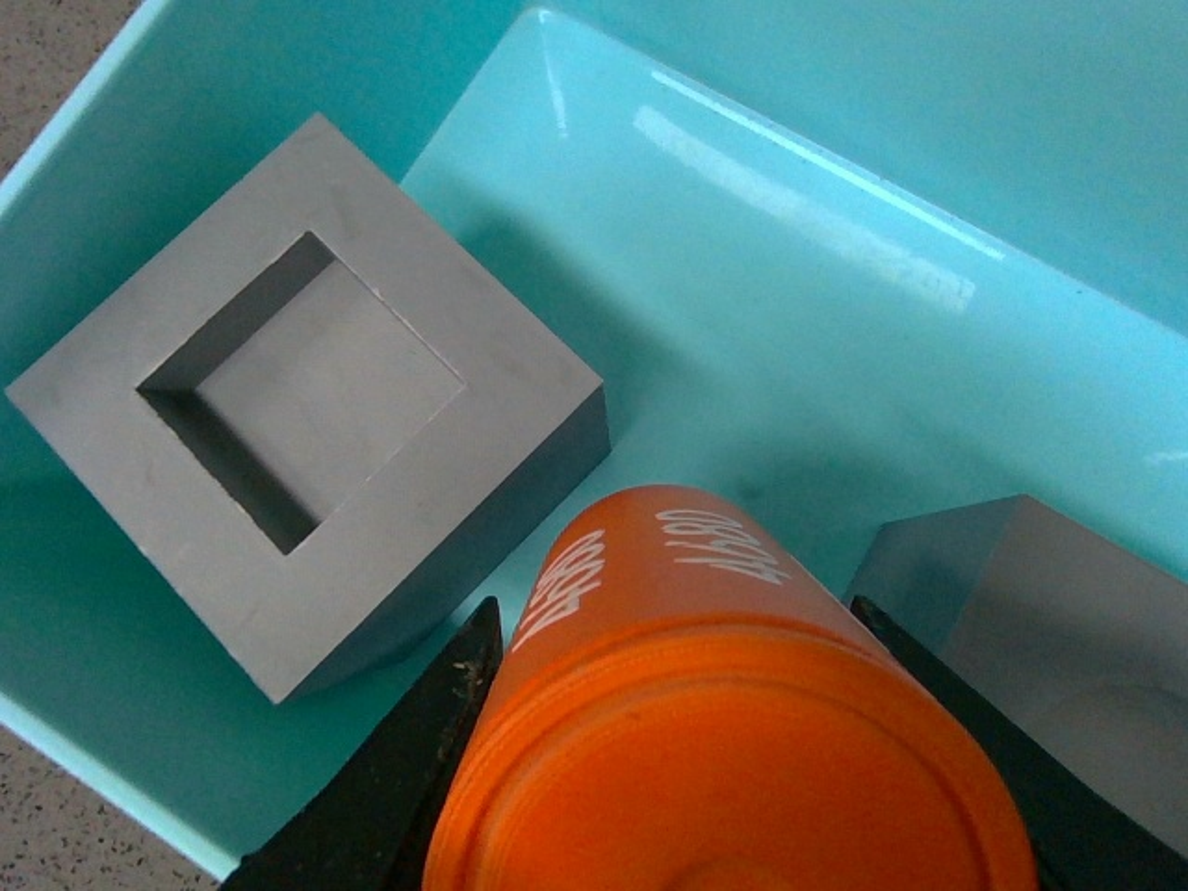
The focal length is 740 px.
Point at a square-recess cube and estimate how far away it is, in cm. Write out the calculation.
Pixel: (320, 416)
Edge pixels: (157, 563), (484, 272)
Size in pixels = √((484 − 157)² + (563 − 272)²) = 438 px
Physical size ≈ 8.8 cm
Distance = focal length × physical size / size in pixels = 740 × 8.8 / 438 = 14.9 cm
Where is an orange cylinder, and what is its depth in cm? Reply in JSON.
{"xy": [695, 728], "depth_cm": 5.5}
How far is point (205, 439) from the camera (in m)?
0.158
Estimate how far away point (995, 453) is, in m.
0.218
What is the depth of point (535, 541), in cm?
22.2
